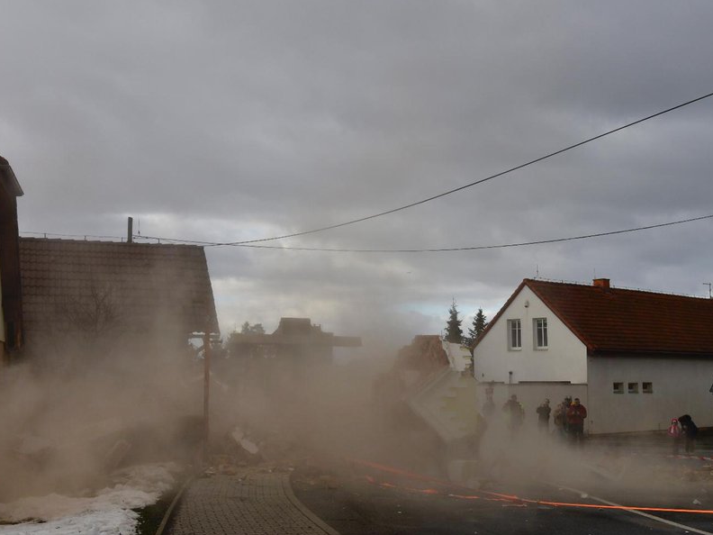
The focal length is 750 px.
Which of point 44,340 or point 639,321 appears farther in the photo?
point 639,321

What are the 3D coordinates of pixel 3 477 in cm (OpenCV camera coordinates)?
(-519, 309, 1123)

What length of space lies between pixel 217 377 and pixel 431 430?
377 inches

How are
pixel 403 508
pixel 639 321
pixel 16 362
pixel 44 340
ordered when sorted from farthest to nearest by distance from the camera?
1. pixel 639 321
2. pixel 44 340
3. pixel 16 362
4. pixel 403 508

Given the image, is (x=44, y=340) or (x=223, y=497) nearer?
(x=223, y=497)

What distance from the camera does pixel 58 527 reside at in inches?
327

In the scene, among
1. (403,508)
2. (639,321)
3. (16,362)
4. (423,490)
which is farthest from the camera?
(639,321)

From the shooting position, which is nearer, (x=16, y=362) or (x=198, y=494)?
(x=198, y=494)

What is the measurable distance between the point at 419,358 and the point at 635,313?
18781mm

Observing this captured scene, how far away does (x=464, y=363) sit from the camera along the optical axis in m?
21.2

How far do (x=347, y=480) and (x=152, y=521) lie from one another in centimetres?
605

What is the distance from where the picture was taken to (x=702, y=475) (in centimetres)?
1584

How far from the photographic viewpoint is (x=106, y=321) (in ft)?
67.8

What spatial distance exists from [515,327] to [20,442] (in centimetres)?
2600

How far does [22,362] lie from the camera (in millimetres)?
17583

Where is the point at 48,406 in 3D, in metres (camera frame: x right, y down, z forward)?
(-6.02, 2.72, 14.92)

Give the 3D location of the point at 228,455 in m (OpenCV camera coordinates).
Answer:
(-3.02, 4.44, 17.83)

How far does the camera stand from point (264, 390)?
76.8 ft

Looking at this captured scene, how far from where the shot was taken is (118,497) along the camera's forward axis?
37.4 feet

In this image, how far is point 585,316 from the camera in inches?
1282

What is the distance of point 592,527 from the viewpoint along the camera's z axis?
32.6 ft

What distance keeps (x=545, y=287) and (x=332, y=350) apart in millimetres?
13851

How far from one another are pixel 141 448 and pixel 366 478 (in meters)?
4.93
